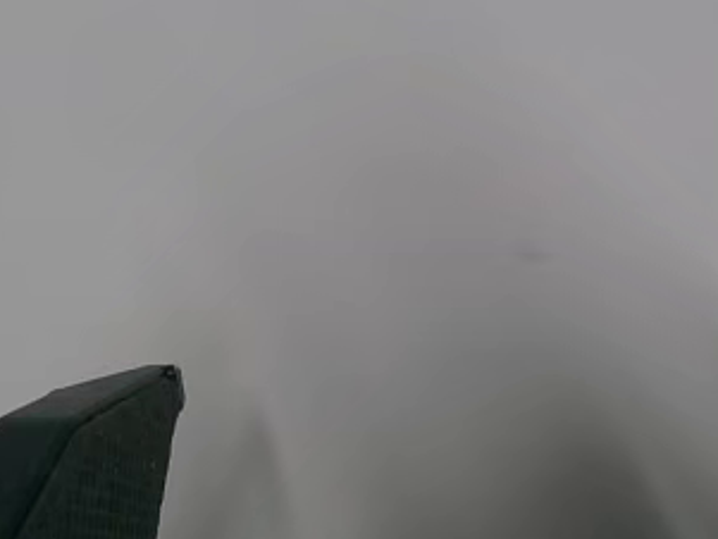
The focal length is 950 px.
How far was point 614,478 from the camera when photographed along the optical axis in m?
0.110

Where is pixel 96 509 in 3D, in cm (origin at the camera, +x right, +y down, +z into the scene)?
(-2.1, 1.9, 7.6)

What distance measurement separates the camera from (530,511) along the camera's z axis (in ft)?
0.356

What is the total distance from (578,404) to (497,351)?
0.042 ft

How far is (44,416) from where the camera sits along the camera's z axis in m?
0.075

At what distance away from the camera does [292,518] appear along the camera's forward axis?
110 mm

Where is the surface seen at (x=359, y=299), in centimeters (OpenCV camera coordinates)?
(0.0, 0.4, 12.9)

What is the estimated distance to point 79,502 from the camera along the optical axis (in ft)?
0.237

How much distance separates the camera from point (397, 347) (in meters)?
0.124

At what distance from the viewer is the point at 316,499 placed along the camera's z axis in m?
0.112

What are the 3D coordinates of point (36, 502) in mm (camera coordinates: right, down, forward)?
(-22, 16, 66)

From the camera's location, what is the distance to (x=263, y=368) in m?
0.124

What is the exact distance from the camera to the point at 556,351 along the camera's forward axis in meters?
0.122
